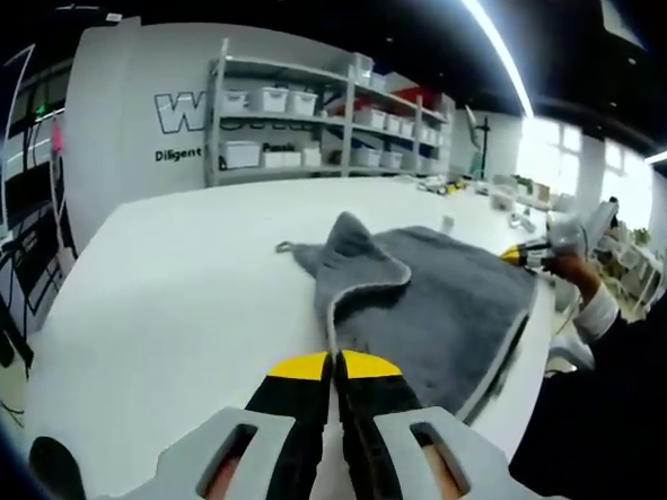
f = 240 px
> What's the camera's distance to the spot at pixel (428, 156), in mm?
4609 mm
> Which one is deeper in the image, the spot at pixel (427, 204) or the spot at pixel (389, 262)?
the spot at pixel (427, 204)
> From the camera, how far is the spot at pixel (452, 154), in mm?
5093 mm
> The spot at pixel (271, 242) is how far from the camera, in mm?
437 mm
